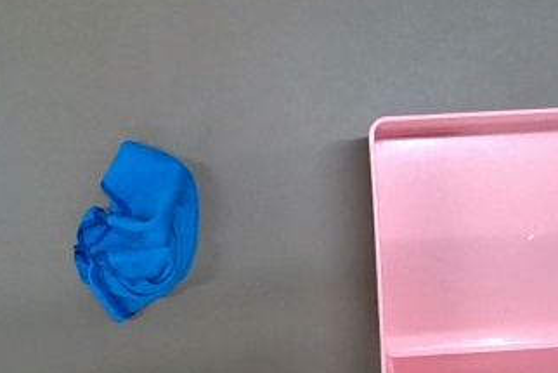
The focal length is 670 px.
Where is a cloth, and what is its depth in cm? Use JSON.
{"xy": [136, 245], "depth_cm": 62.6}
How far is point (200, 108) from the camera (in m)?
0.643
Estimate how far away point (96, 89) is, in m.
0.641
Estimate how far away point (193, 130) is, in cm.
64.7
